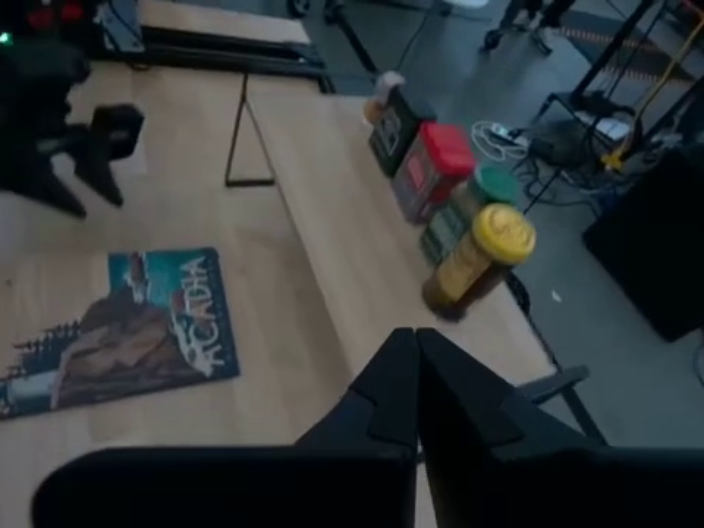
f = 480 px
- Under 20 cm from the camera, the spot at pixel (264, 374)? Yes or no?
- No
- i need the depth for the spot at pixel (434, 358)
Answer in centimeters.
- 8.6 cm
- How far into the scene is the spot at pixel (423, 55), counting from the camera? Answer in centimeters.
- 267.5 cm
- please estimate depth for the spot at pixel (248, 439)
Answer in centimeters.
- 45.6 cm
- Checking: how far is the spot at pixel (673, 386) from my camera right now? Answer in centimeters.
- 184.8 cm
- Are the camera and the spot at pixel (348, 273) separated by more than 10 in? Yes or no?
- Yes
